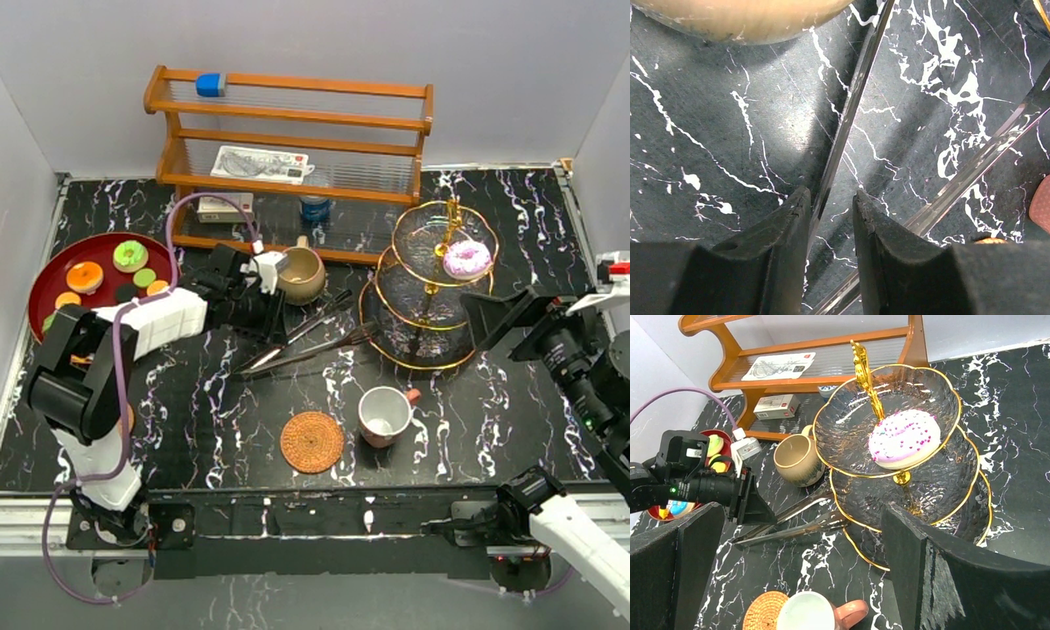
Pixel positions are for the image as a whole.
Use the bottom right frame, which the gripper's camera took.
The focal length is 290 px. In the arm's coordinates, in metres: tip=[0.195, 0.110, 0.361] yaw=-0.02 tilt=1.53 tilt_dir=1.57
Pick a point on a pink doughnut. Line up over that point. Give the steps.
Pink doughnut: at (903, 436)
Going straight down, the gripper lands at: (911, 622)
Offset right in the image ≈ 0.059 m (measured parallel to the ground, though from here the point appears left of the landing spot)
Offset up in the image ≈ 0.107 m
Image right, in the arm's axes = (cos(yaw), sin(yaw)) = (cos(-0.02), sin(-0.02)) = (1.000, -0.020)
Image up, in the arm's axes = (-sin(yaw), cos(yaw)) = (0.020, 1.000)
Move = offset right × image right + offset up × image up = 0.059 × (1.000, -0.020) + 0.107 × (0.020, 1.000) = (0.061, 0.106) m
Target = tip + move = (0.195, 0.110) + (0.061, 0.106) = (0.256, 0.216) m
Length of the move = √(0.061² + 0.106²) = 0.122 m
Lined up before the move (within 0.02 m)? 0.122 ≥ 0.02, so no
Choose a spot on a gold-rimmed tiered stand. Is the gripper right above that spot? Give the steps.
Gold-rimmed tiered stand: at (930, 492)
Going straight down, the gripper lands at: (911, 622)
Offset right in the image ≈ 0.071 m
Offset up in the image ≈ 0.127 m
Image right, in the arm's axes = (cos(yaw), sin(yaw)) = (cos(-0.02), sin(-0.02)) = (1.000, -0.020)
Image up, in the arm's axes = (-sin(yaw), cos(yaw)) = (0.020, 1.000)
Move = offset right × image right + offset up × image up = 0.071 × (1.000, -0.020) + 0.127 × (0.020, 1.000) = (0.074, 0.126) m
Target = tip + move = (0.195, 0.110) + (0.074, 0.126) = (0.269, 0.236) m
Length of the move = √(0.074² + 0.126²) = 0.146 m
Lined up (within 0.02 m)? 0.146 ≥ 0.02, so no
